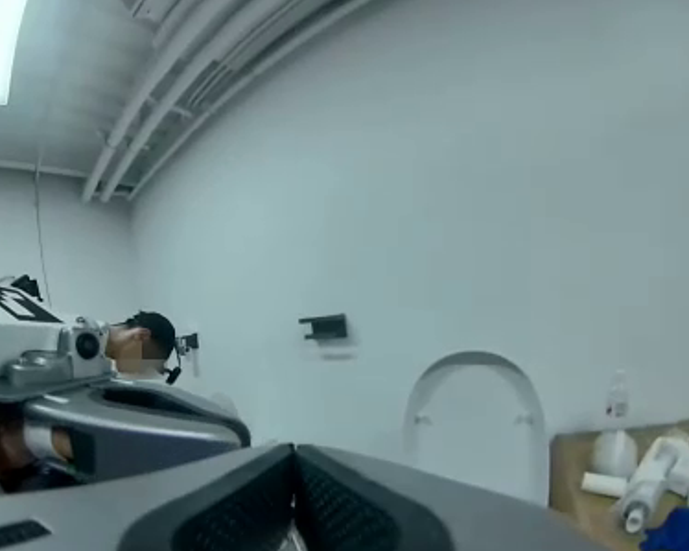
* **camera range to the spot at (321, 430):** 115.3 centimetres.
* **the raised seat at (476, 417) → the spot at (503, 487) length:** 20.0 centimetres.
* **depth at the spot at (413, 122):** 101.8 centimetres.
